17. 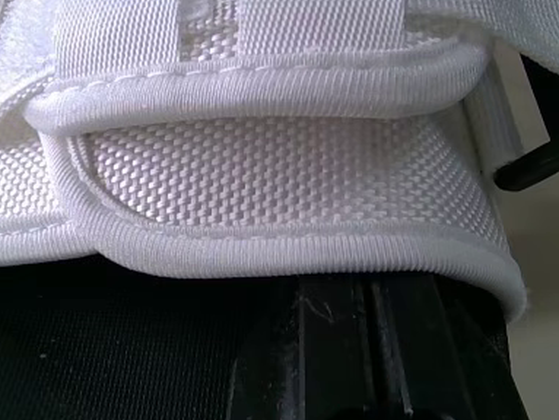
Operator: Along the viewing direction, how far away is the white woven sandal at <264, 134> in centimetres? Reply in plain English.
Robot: The white woven sandal at <264, 134> has a depth from the camera of 7.0 cm.
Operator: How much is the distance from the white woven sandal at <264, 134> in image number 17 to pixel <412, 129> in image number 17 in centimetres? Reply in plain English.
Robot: Pixel <412, 129> in image number 17 lies at a distance from the white woven sandal at <264, 134> in image number 17 of about 1.9 cm.
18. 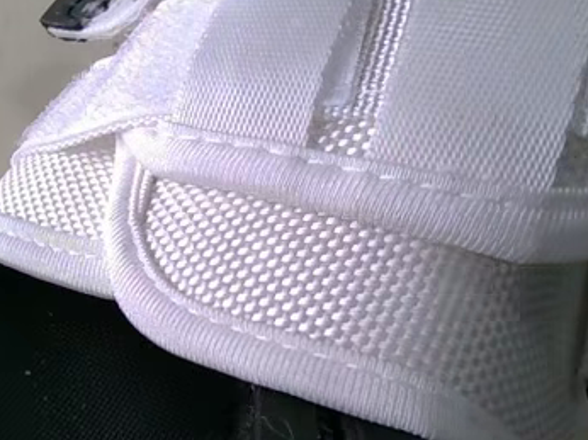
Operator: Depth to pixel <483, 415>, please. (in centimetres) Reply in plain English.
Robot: The estimated depth of pixel <483, 415> from the camera is 6.7 cm.
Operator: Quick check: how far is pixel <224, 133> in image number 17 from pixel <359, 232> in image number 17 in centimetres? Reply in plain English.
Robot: The distance separating pixel <224, 133> in image number 17 and pixel <359, 232> in image number 17 is roughly 2.0 cm.
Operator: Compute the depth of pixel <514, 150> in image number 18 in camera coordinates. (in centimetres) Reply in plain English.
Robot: The camera is separated from pixel <514, 150> in image number 18 by 7.4 cm.
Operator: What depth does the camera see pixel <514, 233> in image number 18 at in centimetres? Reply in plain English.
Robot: Measured from the camera, pixel <514, 233> in image number 18 is 7.0 cm away.
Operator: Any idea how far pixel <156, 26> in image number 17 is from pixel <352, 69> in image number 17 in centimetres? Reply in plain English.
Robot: The actual distance between pixel <156, 26> in image number 17 and pixel <352, 69> in image number 17 is close to 2.5 cm.
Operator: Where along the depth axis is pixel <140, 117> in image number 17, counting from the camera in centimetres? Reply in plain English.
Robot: The distance from the camera to pixel <140, 117> in image number 17 is 7.0 cm.
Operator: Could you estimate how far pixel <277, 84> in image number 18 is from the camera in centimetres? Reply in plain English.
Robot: Pixel <277, 84> in image number 18 lies at roughly 8.0 cm from the camera.
